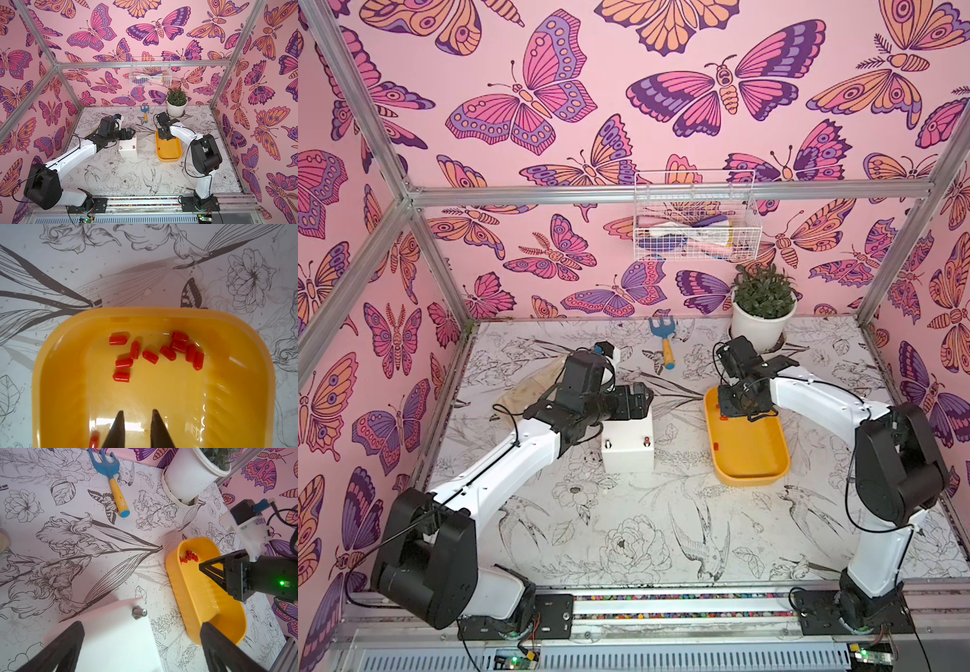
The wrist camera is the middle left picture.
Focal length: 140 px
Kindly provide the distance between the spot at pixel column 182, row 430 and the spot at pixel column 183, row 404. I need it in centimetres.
2.9 cm

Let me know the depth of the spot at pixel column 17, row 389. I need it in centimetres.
14.6 cm

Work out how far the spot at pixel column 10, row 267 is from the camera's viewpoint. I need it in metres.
0.139 m

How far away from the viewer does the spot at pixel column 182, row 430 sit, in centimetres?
16.8 cm

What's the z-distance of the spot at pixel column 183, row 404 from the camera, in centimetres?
16.6 cm

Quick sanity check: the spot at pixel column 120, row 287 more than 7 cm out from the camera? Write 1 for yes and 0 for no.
1

